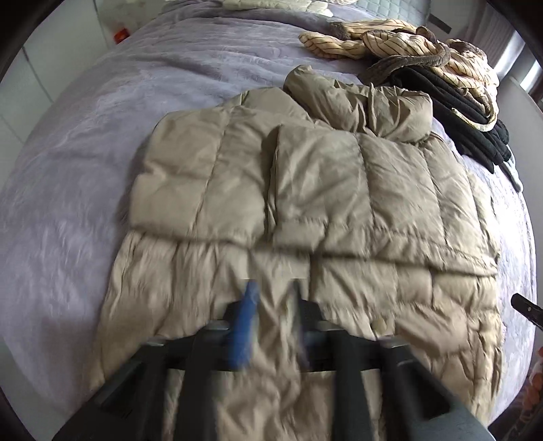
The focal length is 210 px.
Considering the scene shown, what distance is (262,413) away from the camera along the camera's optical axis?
12.2 cm

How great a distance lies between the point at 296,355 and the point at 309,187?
0.141 meters

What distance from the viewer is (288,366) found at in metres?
0.132

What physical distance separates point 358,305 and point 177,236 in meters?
0.171

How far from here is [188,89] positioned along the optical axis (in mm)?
297

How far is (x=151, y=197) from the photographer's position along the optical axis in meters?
0.178

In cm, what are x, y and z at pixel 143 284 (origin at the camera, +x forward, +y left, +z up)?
(16.4, 11.9, -4.7)

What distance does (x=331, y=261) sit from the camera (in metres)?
0.178

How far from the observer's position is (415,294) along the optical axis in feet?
0.554

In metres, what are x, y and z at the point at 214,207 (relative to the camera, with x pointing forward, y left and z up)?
(0.179, 0.051, 0.023)

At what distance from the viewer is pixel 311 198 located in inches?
7.25

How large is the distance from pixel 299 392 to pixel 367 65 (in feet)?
2.041

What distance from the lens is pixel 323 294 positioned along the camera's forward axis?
0.167 meters

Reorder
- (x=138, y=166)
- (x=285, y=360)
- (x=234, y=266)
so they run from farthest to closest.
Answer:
(x=138, y=166) → (x=234, y=266) → (x=285, y=360)

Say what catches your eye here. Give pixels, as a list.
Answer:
- cream striped garment (390, 40)
- lavender plush blanket (85, 152)

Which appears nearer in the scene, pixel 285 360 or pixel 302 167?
pixel 285 360

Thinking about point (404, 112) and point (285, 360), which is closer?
point (285, 360)

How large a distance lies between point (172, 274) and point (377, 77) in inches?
19.17
